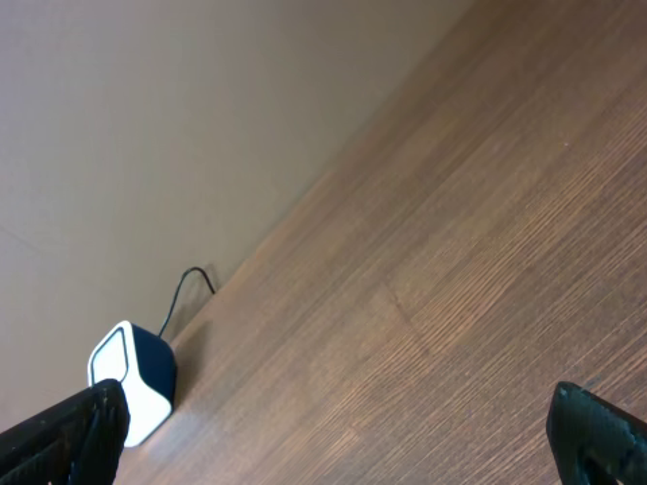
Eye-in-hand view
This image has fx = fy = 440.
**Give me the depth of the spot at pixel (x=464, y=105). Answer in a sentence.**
The distance between the lens and the spot at pixel (x=464, y=105) is 17.3 inches.

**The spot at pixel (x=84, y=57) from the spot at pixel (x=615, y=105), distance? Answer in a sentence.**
The direct distance between the spot at pixel (x=84, y=57) and the spot at pixel (x=615, y=105) works out to 21.3 inches.

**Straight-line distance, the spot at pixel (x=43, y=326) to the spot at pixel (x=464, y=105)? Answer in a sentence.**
The vector from the spot at pixel (x=43, y=326) to the spot at pixel (x=464, y=105) has a length of 24.1 inches.

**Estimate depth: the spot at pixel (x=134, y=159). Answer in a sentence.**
Seen from the camera, the spot at pixel (x=134, y=159) lies at a depth of 22.1 inches.

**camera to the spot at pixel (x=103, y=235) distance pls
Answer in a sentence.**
The picture puts the spot at pixel (x=103, y=235) at a depth of 23.1 inches.

